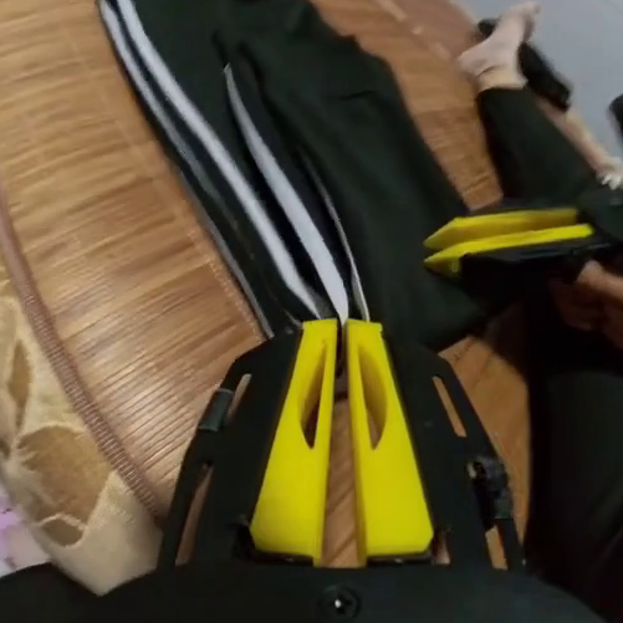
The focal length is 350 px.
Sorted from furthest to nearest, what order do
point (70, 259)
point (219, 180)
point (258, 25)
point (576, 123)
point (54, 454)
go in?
point (576, 123)
point (258, 25)
point (219, 180)
point (70, 259)
point (54, 454)

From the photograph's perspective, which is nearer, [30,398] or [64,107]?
[30,398]

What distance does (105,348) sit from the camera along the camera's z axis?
0.685 feet

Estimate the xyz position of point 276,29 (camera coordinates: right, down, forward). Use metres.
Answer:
(-0.056, -0.395, 0.402)

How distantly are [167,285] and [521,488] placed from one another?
404mm

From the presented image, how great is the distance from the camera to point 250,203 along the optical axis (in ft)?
0.863

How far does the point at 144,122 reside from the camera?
0.291 metres

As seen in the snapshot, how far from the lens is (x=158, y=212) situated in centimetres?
26.3

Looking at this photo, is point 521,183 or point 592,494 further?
point 521,183

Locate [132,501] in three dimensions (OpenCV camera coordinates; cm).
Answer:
(-11.3, 11.5, 18.2)

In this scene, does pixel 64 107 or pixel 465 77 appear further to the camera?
pixel 465 77

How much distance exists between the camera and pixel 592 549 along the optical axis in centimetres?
21.7

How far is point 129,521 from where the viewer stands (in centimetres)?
17.8

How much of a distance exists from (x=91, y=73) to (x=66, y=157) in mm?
134

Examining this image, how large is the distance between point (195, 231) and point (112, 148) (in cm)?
11.7

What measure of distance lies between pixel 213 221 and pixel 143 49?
0.746ft

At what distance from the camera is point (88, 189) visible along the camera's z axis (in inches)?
9.62

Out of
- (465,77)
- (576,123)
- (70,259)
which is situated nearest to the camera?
(70,259)

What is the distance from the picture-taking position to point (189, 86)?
29.4 cm

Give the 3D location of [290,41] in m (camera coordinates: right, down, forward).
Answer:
(-0.034, -0.360, 0.391)

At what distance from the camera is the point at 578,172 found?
0.438m

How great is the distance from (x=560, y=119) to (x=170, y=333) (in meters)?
1.468

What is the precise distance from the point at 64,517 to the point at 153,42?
1.434 feet
